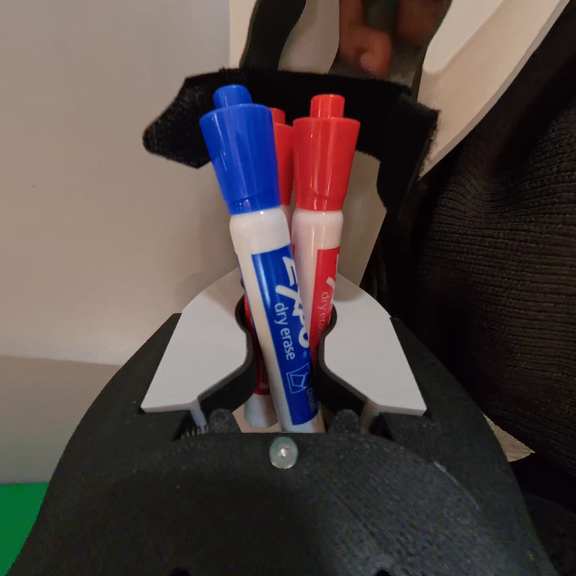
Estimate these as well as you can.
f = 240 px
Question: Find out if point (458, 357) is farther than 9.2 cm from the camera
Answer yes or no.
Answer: Yes

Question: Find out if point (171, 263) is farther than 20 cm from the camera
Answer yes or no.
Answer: No

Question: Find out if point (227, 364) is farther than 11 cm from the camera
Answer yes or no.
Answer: No

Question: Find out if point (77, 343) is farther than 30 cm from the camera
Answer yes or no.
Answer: No

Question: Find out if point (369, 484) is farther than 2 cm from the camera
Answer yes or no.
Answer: Yes

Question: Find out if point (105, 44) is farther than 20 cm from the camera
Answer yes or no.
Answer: No

